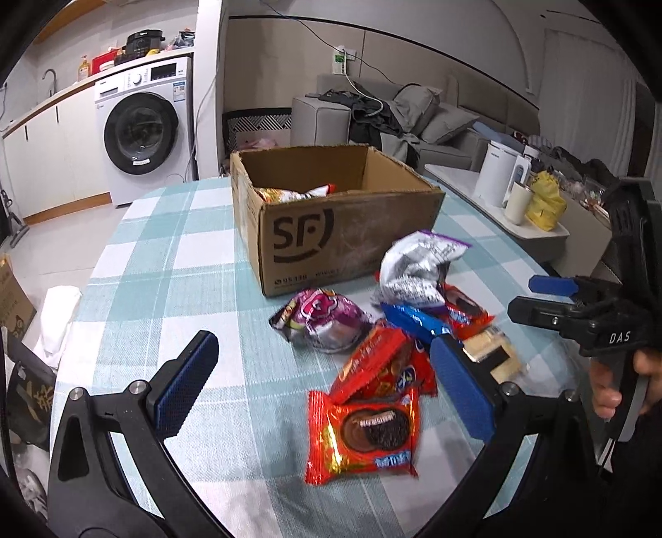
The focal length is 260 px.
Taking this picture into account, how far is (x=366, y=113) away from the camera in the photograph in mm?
1450

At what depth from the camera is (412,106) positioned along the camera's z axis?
65.62 inches

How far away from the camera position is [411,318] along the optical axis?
210mm

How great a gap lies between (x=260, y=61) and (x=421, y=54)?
155.7 cm

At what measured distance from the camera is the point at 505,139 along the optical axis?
2.007 metres

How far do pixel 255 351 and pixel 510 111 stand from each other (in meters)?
3.971

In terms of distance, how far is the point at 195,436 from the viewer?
0.517 feet

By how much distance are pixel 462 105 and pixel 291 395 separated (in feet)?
10.335

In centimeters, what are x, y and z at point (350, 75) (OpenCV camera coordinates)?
(22.2, -163.6, 181.6)

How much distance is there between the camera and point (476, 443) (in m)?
0.165

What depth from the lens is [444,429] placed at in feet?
0.597

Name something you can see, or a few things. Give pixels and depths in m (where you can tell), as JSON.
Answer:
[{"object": "blue packet", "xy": [413, 320], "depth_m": 0.207}, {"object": "clear-wrapped cake", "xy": [508, 370]}, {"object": "red cookie packet", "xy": [363, 435], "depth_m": 0.154}, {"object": "checked counter", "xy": [165, 264], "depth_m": 0.318}, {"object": "cardboard box", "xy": [351, 231], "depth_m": 0.280}, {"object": "pink-purple bag", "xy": [322, 318]}]

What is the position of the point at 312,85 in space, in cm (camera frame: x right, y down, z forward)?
(-11.1, -150.1, 180.6)

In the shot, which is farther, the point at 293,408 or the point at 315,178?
the point at 315,178

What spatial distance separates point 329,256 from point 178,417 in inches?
9.50

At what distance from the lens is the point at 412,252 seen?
232 mm

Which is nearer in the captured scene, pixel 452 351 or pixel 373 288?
pixel 452 351

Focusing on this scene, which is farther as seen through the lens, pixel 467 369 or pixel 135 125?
pixel 135 125
